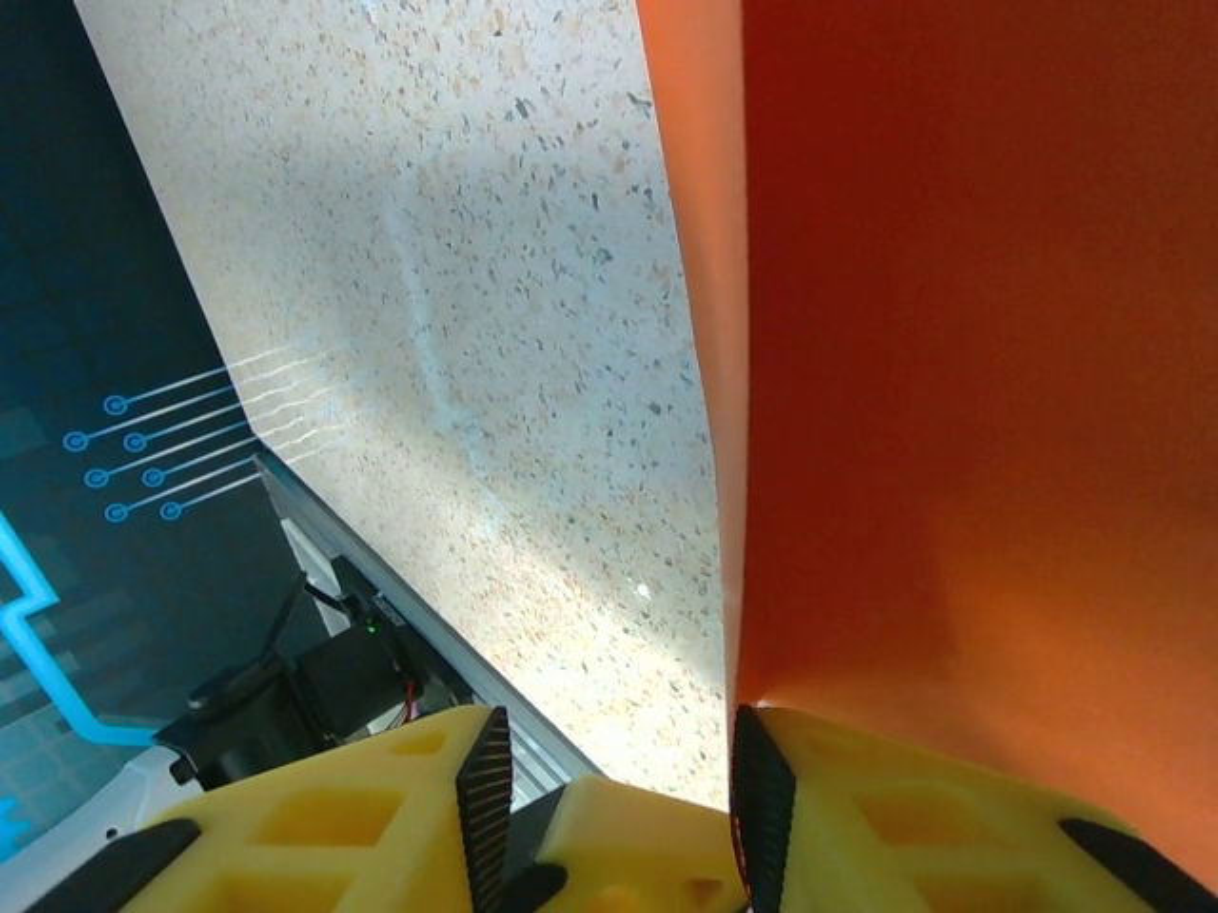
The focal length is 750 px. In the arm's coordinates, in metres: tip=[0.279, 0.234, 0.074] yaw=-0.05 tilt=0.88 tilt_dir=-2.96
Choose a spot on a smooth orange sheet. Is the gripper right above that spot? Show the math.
Smooth orange sheet: at (975, 286)
Where the gripper would land: (906, 521)
Gap right in the image ~ 0.000 m
Gap up in the image ~ 0.042 m
Image right, in the arm's axes = (cos(yaw), sin(yaw)) = (cos(-0.05), sin(-0.05)) = (0.999, -0.050)
Image up, in the arm's axes = (-sin(yaw), cos(yaw)) = (0.050, 0.999)
Move = gap right * image right + gap up * image up = 0.000 * (0.999, -0.050) + 0.042 * (0.050, 0.999) = (0.002, 0.042) m
Target = tip + move = (0.279, 0.234) + (0.002, 0.042) = (0.281, 0.276) m
Distance to move = sqrt(0.002**2 + 0.042**2) = 0.042 m
Lined up (within 0.02 m)? 0.042 >= 0.02, so no
